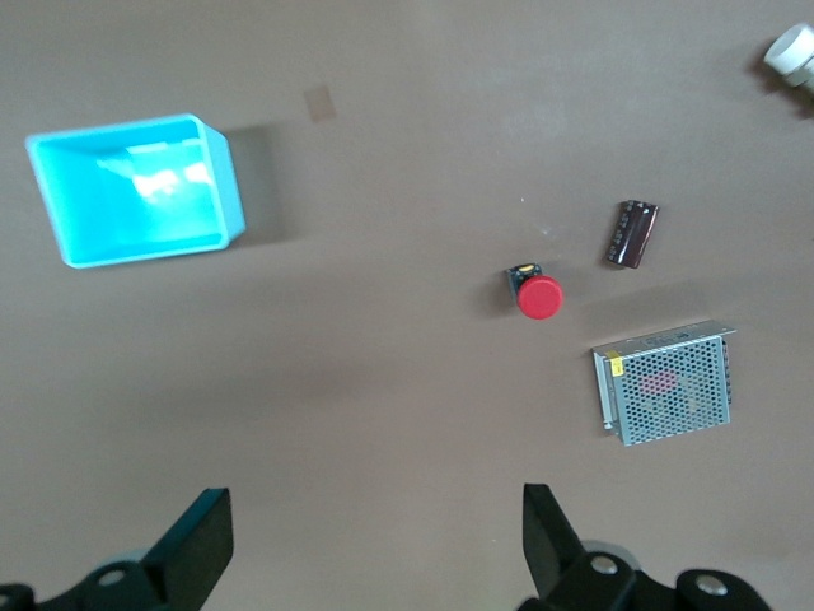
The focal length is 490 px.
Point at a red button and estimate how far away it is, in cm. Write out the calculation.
Position in the image: (541, 292)
Edge pixels: (518, 297), (562, 297)
Span in the image = 562 - 518 = 44 px
Actual span: about 3.9 cm
Distance from the camera = focal length * actual span / span in the image = 490 * 3.9 / 44 = 43.4 cm
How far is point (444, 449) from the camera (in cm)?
54.5
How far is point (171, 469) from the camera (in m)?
0.551
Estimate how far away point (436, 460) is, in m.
0.548
